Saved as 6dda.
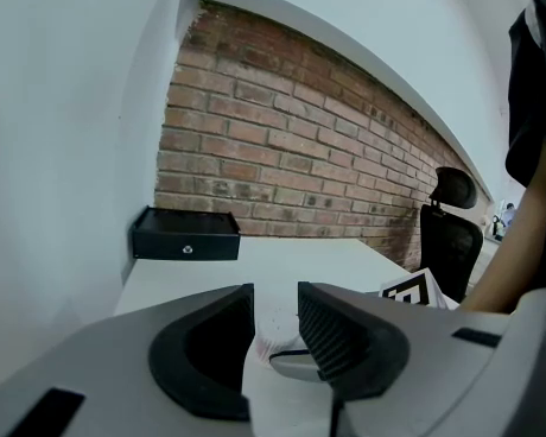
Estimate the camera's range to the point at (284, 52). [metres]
0.420 meters
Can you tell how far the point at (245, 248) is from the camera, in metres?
0.521 meters
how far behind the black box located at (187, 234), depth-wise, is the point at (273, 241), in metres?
0.228 meters
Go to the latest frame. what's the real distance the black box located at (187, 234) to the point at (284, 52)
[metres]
0.597 meters
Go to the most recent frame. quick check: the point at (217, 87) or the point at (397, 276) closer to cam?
the point at (217, 87)
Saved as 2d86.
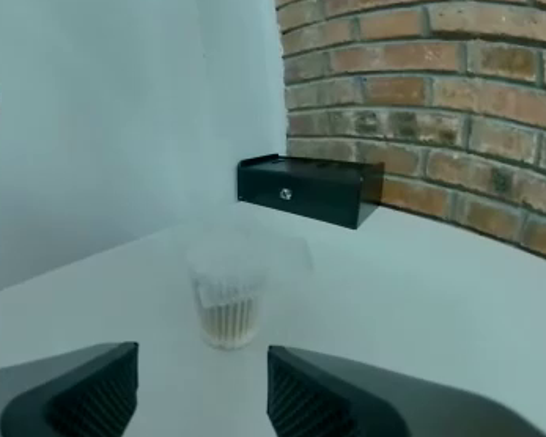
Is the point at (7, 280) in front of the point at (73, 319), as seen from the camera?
nope
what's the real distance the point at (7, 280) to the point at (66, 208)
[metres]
0.163 meters
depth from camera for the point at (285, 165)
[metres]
0.465 meters
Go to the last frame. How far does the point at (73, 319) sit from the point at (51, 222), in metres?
0.192 meters
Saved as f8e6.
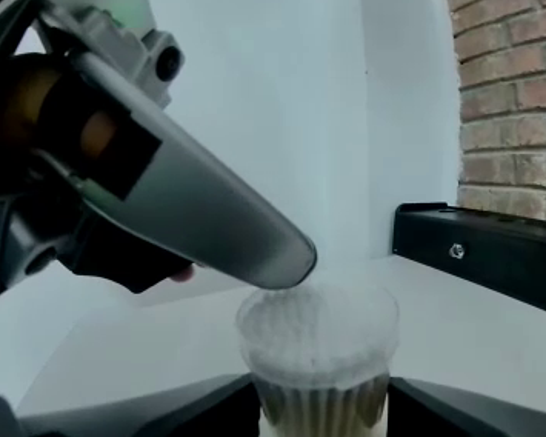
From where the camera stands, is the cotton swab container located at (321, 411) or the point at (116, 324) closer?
the cotton swab container located at (321, 411)
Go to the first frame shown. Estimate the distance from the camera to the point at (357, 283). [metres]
0.459 meters
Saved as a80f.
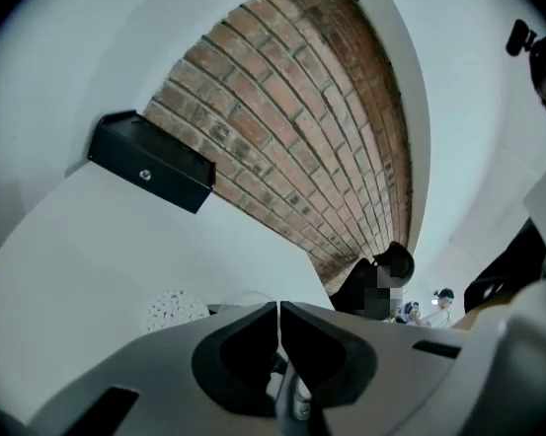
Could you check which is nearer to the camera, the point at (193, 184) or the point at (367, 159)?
the point at (193, 184)
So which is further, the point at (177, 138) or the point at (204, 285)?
the point at (177, 138)
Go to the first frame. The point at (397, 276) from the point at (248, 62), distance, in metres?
0.814 meters
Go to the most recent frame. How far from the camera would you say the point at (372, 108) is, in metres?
0.383 meters
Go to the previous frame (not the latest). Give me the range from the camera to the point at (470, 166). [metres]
0.330 meters
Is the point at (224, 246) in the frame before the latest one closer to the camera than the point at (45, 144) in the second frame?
yep
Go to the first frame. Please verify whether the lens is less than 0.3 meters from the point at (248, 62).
nope
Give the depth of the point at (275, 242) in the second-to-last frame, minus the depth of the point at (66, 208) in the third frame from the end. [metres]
-0.192 meters
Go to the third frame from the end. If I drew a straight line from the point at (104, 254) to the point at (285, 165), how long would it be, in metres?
0.357 meters
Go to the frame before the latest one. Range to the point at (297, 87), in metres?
0.314 meters
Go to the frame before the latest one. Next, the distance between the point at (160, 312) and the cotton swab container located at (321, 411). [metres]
0.253 meters
